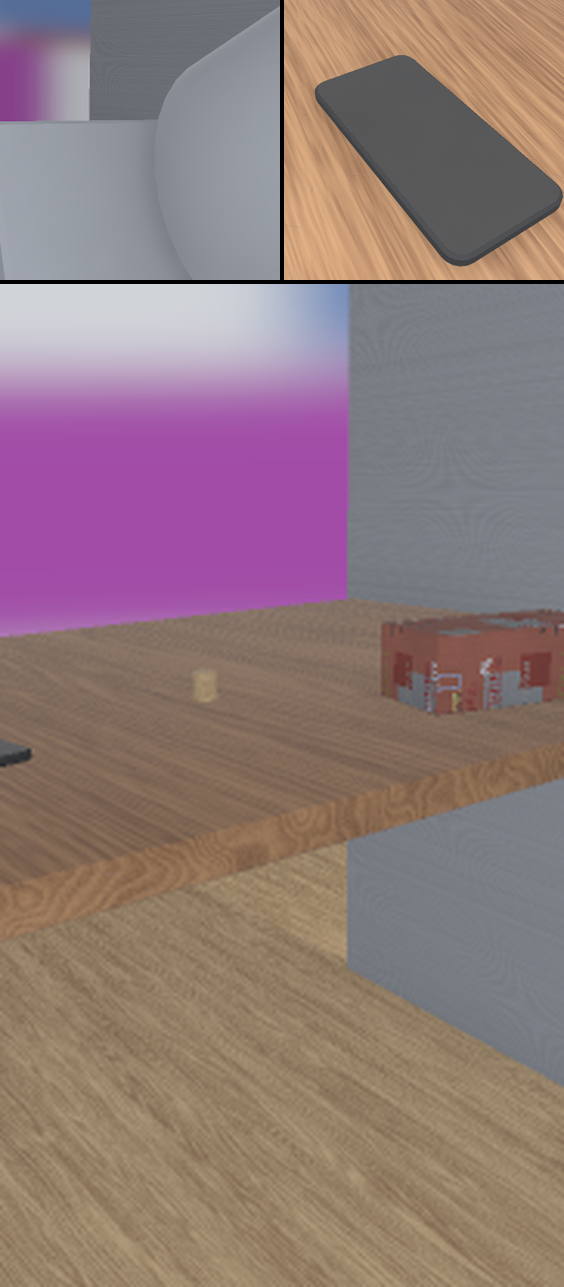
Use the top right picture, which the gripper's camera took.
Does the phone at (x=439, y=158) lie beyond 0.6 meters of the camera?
no
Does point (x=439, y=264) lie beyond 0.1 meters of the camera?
yes
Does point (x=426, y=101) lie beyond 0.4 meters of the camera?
no
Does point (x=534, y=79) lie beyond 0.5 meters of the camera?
no
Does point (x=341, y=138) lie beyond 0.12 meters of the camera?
yes
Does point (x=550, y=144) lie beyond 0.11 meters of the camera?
yes
